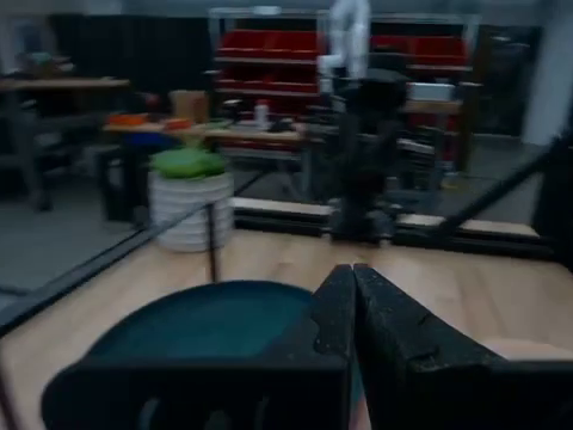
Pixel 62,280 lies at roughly 1.9 feet from the camera.
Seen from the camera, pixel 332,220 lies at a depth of 2.5 feet.
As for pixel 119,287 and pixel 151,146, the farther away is pixel 151,146.
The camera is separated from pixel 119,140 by 11.6 feet.
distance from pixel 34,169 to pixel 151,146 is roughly 3.6 feet
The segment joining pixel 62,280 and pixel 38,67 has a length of 13.1 feet.
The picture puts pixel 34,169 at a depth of 11.8 feet.
